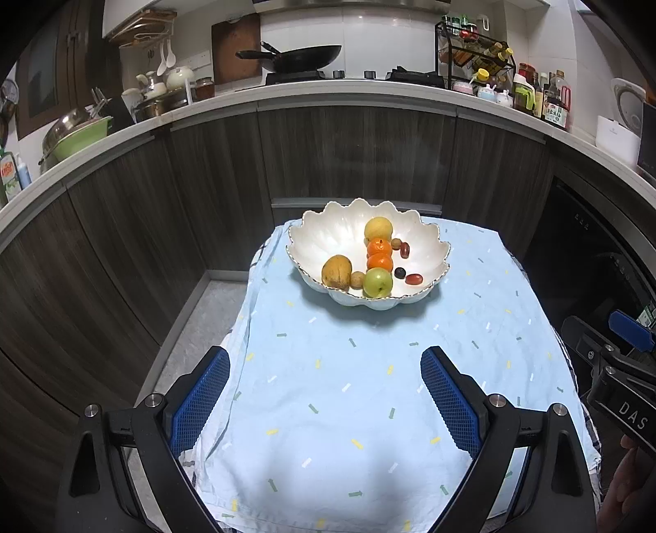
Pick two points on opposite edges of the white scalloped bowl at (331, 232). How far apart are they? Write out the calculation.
Real size ≈ 27.1 cm
Edges: (287, 245), (446, 262)
Size in pixels = √((446 - 287)² + (262 - 245)²) = 160 px
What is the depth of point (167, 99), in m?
0.860
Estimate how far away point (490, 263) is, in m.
0.458
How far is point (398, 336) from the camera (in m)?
0.353
